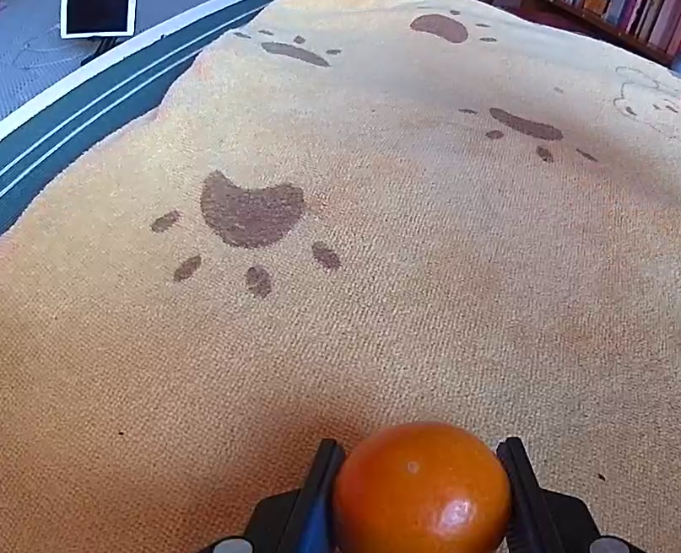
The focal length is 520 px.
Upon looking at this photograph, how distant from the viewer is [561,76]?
0.324 m

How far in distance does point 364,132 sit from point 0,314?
0.554ft

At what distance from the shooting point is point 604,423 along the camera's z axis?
141 millimetres

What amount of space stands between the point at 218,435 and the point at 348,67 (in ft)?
0.781

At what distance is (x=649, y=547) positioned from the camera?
112mm

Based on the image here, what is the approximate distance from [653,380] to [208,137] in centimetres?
20.1

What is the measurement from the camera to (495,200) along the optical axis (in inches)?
8.20

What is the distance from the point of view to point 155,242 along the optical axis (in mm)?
175

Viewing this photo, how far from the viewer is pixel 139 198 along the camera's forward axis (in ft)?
0.609

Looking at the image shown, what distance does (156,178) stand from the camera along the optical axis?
0.194 meters

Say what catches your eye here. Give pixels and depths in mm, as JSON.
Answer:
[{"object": "orange", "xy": [422, 508], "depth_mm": 86}, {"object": "desk", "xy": [426, 287], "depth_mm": 174}]

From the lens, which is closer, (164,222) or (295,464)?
(295,464)

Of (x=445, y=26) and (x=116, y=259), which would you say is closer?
(x=116, y=259)

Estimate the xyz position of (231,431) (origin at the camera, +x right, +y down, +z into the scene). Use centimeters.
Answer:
(-3.0, 4.0, 13.1)

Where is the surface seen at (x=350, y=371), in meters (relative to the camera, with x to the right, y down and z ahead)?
(0.003, 0.027, 0.148)

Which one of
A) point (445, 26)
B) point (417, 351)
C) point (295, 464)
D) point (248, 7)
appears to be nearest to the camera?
point (295, 464)

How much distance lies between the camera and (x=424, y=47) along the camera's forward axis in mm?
329

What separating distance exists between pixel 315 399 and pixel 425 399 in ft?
0.103
